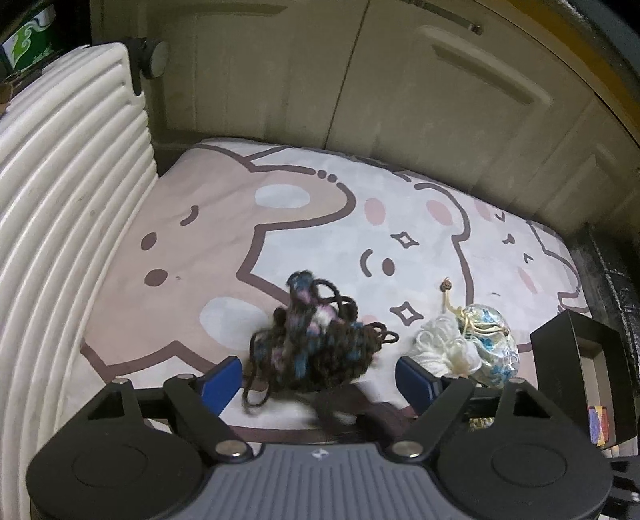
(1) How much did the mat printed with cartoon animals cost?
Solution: The price of the mat cannot be determined from the photo.
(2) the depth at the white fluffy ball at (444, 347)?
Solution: Roughly 233 mm from the viewpoint.
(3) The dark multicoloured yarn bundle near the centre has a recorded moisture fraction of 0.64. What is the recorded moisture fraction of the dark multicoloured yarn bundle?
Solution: 0.64
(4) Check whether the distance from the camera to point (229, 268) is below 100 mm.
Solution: No.
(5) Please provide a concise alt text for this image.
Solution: A robotic gripper faces bundles of yarn resting on a fabric printed with cartoon animals, beside a white ribbed panel.
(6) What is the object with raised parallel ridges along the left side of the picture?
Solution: A white ribbed panel
